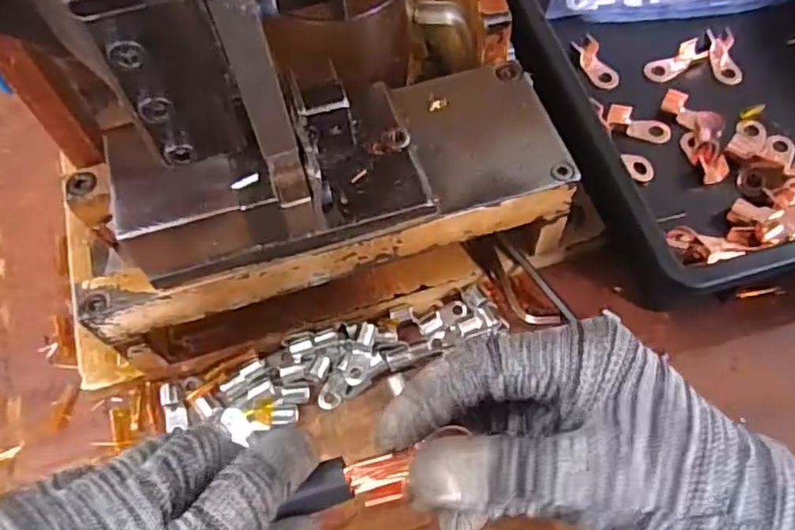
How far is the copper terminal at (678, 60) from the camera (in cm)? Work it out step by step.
Edges: (647, 80), (705, 45)
True size ≈ 4.8 cm
Size in pixels = √((705 − 647)² + (80 − 45)²) = 68 px
Focal length ≈ 630 px
Distance from the camera = focal length × true size ÷ size in pixels = 630 × 4.8 ÷ 68 = 44.5 cm
